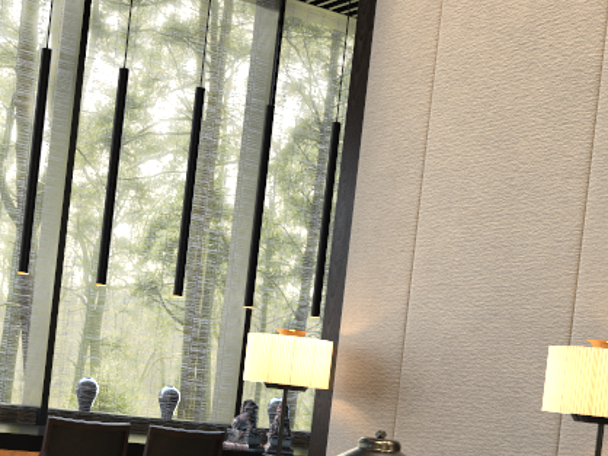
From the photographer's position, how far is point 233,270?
942 cm

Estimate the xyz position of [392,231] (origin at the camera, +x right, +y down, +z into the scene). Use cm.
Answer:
(38, 2, 560)

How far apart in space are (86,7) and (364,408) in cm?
431

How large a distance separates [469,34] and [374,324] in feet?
4.15

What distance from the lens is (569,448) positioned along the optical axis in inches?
178

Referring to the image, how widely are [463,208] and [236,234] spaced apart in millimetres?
4357

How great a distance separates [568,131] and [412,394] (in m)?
1.25

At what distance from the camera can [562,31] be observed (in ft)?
16.2

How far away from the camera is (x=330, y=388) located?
19.0 ft

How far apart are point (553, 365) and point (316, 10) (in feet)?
20.6

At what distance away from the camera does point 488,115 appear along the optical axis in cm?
521

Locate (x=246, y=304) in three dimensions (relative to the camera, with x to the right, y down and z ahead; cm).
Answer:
(-36, 48, 803)

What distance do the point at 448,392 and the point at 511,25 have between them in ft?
4.77

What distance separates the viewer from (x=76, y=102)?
344 inches

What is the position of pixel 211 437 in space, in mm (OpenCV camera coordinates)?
(-499, 1131, 6882)

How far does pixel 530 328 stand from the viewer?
15.7ft

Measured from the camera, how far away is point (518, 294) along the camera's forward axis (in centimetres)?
488

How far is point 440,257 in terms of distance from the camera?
5306 mm
